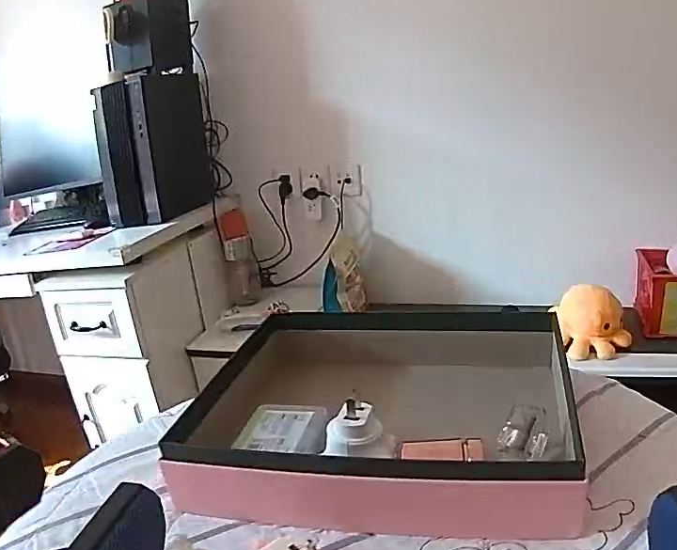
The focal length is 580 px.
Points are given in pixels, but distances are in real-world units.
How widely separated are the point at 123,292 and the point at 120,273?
0.145 ft

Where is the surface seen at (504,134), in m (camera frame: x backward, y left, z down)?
(-1.399, -0.412, -0.361)

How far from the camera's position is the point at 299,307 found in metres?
1.49

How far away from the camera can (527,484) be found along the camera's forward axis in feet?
1.01

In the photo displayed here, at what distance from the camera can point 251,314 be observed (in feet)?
4.95

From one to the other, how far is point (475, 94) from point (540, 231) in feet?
1.29

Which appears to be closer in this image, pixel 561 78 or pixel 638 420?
pixel 638 420

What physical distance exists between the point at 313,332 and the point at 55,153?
4.737ft

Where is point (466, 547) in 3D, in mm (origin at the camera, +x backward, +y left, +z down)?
(-320, -76, 166)

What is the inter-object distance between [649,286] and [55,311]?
142.3 cm

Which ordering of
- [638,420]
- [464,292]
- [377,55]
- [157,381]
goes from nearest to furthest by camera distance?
[638,420] < [157,381] < [377,55] < [464,292]

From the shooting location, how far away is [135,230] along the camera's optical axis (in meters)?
1.36

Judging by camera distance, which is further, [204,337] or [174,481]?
[204,337]

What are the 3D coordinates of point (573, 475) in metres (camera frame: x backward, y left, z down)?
(-0.301, -0.134, 0.115)

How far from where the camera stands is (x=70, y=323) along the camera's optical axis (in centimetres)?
128.7

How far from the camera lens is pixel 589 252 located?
1411mm

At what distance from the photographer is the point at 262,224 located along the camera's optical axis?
5.409 ft

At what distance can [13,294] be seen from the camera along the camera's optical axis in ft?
4.33

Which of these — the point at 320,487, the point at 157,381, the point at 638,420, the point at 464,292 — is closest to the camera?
the point at 320,487

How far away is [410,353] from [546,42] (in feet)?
3.59

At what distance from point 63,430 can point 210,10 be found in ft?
4.87

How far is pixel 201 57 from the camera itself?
5.189ft

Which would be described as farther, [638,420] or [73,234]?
[73,234]
